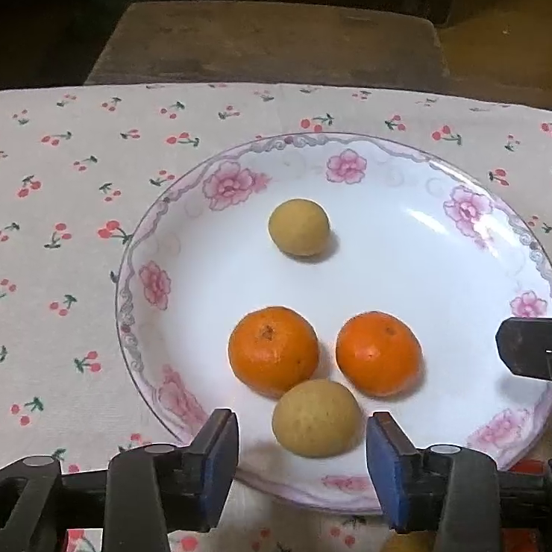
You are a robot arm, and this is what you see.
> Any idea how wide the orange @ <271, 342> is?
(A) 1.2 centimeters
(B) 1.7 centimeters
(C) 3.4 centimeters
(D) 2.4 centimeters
C
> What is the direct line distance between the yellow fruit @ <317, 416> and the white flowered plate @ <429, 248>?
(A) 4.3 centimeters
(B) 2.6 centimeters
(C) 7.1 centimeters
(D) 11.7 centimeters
D
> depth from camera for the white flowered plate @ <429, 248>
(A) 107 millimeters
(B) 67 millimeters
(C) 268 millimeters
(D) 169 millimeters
C
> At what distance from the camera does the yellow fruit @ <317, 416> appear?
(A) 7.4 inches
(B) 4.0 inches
A
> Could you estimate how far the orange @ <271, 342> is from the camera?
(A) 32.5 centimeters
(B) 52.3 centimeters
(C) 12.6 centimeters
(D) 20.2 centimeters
D
